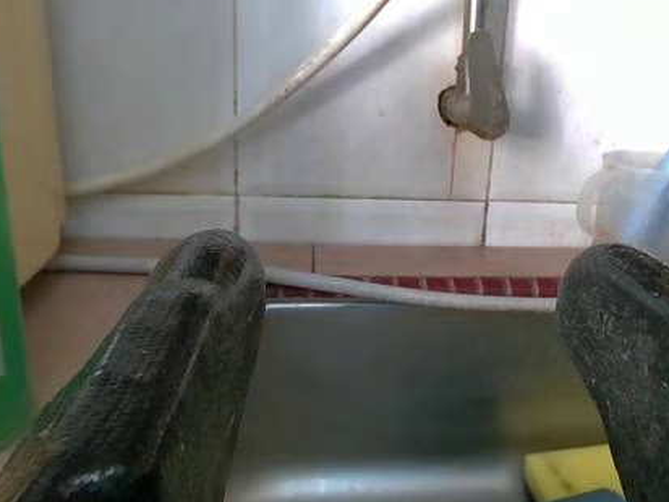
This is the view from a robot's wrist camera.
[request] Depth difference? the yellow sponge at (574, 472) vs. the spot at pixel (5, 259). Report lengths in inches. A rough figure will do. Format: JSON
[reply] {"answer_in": 7}
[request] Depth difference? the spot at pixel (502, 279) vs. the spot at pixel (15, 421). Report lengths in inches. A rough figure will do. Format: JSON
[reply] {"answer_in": 7}
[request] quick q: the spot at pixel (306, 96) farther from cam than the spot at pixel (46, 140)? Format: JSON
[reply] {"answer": true}
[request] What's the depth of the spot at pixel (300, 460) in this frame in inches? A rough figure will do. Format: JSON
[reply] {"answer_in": 18}
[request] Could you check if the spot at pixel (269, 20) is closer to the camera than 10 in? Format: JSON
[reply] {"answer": false}
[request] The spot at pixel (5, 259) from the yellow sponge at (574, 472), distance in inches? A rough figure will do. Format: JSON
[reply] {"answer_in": 15}
